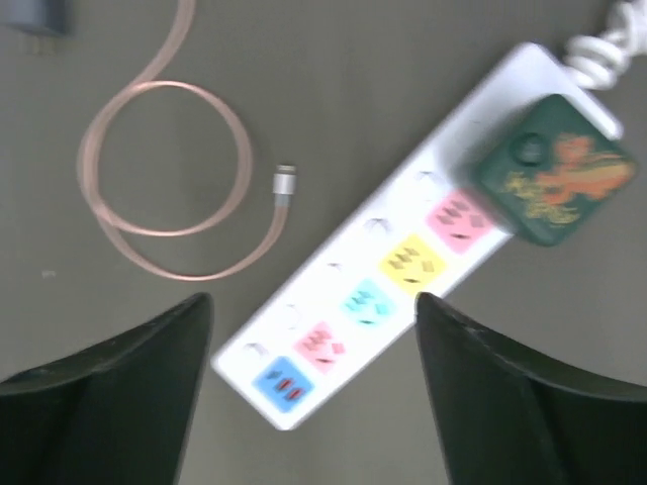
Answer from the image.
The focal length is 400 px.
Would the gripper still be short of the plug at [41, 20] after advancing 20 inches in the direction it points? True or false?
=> false
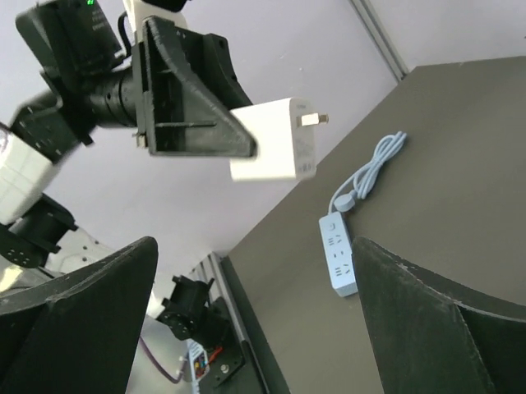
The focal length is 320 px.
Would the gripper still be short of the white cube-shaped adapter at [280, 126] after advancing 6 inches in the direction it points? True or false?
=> false
